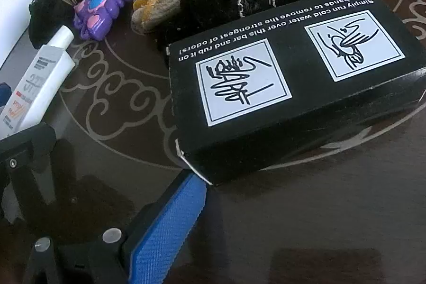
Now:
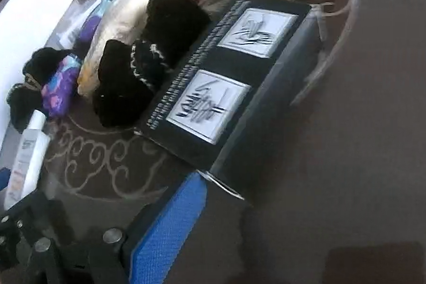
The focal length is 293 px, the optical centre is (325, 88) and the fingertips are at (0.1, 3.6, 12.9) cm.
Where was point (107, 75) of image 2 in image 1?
[198, 4]
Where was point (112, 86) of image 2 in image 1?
[202, 20]
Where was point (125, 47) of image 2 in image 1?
out of view
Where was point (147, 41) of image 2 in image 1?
out of view
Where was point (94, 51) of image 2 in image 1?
out of view
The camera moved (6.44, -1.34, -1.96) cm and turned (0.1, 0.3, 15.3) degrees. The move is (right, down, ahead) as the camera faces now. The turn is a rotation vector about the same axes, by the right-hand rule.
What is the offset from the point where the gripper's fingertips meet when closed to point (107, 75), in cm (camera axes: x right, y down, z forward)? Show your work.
In image 1: (198, 4)
Lens distortion: too large to triangulate
Estimated depth ≈ 14.6 cm
Right of the camera ≈ -13.7 cm
Down from the camera ≈ -0.8 cm
From the fingertips = (right, down, depth) - fingertips = (-13.7, -0.8, 14.6) - (0.1, 3.6, 12.9) = (-13.8, -4.4, 1.7) cm
Between the fingers? no
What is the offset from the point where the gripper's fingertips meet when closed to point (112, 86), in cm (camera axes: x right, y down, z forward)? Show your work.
In image 1: (202, 20)
Lens distortion: too large to triangulate
Estimated depth ≈ 14.6 cm
Right of the camera ≈ -13.2 cm
Down from the camera ≈ -0.1 cm
From the fingertips = (right, down, depth) - fingertips = (-13.2, -0.1, 14.6) - (0.1, 3.6, 12.9) = (-13.3, -3.7, 1.7) cm
Between the fingers? no
